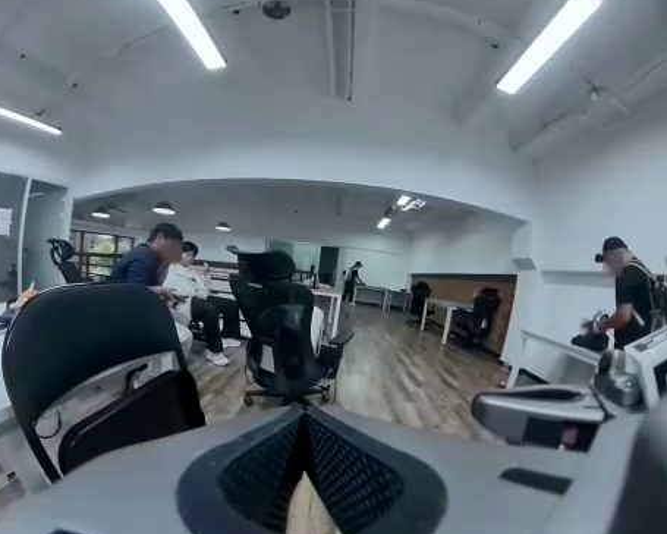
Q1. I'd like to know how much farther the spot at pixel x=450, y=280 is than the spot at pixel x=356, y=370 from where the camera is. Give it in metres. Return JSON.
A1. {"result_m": 2.75}

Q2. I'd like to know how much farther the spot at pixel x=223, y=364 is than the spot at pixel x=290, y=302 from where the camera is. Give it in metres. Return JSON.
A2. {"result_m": 0.91}

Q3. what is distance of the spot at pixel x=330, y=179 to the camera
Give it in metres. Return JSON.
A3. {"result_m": 2.91}

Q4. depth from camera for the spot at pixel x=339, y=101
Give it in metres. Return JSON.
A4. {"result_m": 2.80}

